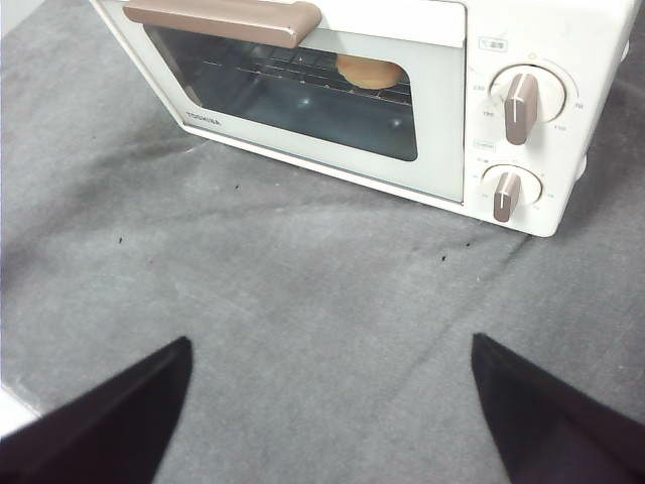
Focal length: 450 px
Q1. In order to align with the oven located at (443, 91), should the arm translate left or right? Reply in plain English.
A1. Relative to the end effector, the oven located at (443, 91) falls on the right.

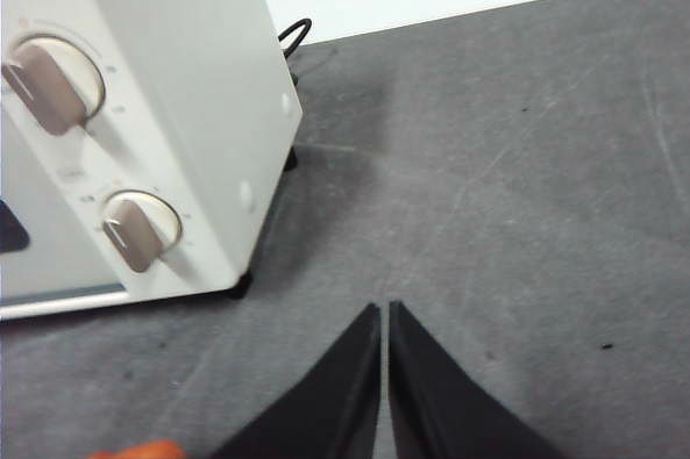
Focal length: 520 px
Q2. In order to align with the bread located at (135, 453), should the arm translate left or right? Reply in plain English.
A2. Relative to the end effector, the bread located at (135, 453) falls on the left.

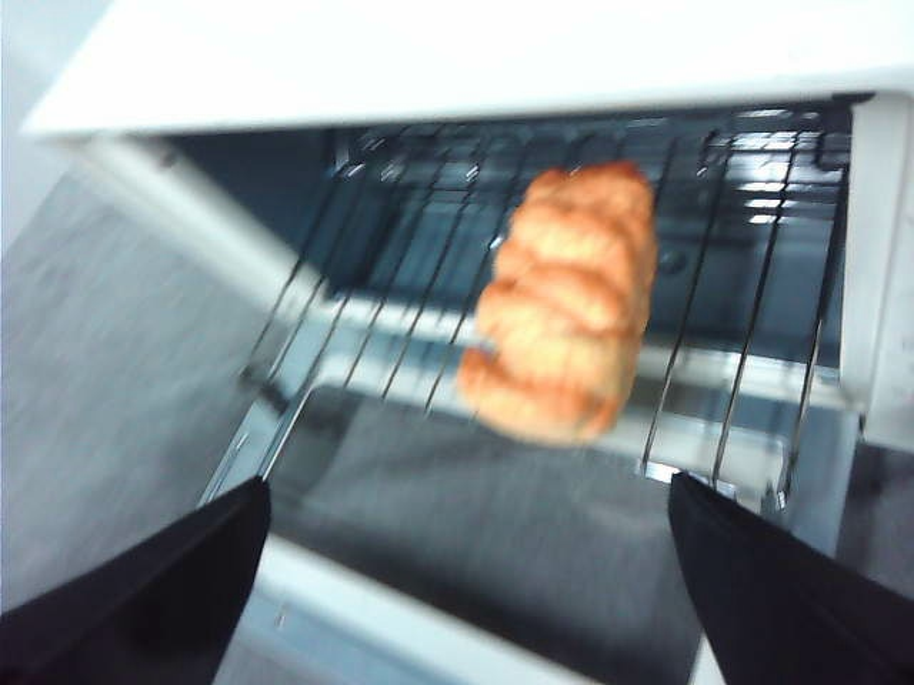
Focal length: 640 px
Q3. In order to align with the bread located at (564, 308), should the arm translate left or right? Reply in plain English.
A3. Relative to the end effector, the bread located at (564, 308) falls on the right.

